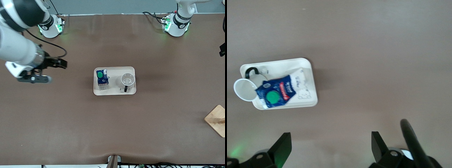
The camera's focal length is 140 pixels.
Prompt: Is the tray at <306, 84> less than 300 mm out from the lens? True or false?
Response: false

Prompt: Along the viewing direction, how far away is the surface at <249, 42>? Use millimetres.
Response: 535 mm

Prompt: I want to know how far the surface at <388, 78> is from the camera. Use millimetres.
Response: 557 mm

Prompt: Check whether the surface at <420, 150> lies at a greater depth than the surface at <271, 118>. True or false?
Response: false

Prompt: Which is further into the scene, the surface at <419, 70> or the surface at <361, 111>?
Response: the surface at <361, 111>

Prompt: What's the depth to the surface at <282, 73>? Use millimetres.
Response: 571 mm

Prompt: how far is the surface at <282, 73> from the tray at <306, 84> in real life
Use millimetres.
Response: 108 mm

